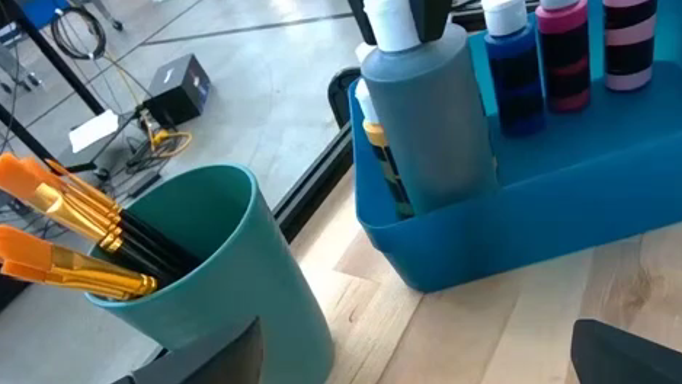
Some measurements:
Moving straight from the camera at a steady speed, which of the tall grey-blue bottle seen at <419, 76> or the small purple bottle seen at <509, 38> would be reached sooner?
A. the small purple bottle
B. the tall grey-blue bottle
B
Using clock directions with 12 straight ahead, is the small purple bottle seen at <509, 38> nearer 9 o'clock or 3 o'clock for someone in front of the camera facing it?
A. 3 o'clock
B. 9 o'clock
B
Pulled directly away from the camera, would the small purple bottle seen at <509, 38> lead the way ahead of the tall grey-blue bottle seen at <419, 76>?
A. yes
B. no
A
